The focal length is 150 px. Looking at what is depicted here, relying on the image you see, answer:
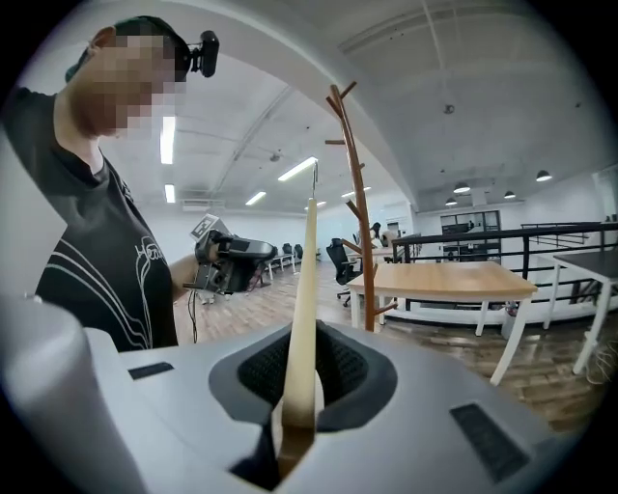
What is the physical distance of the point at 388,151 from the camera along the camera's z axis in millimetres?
1632

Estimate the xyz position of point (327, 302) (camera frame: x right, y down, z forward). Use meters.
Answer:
(0.325, 0.940, 2.445)

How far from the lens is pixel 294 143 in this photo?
124.20 inches

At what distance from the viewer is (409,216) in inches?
192.13

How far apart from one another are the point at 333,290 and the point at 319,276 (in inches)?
55.61

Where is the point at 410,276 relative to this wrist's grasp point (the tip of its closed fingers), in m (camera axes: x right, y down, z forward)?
(0.758, 0.153, 0.836)

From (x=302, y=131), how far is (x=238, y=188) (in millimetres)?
3227

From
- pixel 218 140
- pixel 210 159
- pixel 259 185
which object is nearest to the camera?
pixel 218 140

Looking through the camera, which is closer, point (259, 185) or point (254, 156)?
point (254, 156)

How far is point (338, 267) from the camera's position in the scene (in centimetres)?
241.4

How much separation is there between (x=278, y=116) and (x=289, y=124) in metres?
0.337

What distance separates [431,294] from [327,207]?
21.142 feet

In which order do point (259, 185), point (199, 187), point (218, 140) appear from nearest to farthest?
point (218, 140)
point (199, 187)
point (259, 185)

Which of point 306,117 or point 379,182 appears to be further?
point 379,182

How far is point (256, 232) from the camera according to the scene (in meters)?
5.683

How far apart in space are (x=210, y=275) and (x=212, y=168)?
4403mm

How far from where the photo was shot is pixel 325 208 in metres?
6.760

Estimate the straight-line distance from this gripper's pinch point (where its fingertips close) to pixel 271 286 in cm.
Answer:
409.2

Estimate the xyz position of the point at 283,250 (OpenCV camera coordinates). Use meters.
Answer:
(-1.131, 0.080, 6.347)

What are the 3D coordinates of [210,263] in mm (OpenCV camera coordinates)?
(-186, 29, 243)

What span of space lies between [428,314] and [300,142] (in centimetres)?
418.4

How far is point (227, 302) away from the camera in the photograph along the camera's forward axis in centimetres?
289.1

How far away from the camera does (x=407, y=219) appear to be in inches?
195.10

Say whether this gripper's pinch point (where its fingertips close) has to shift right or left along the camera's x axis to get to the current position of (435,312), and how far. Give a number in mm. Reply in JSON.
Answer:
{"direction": "right", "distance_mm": 1516}

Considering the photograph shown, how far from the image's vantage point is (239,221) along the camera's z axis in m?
5.286

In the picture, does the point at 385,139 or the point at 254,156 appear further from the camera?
the point at 254,156

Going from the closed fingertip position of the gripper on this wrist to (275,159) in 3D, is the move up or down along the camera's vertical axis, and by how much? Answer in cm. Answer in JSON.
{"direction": "up", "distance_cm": 182.2}
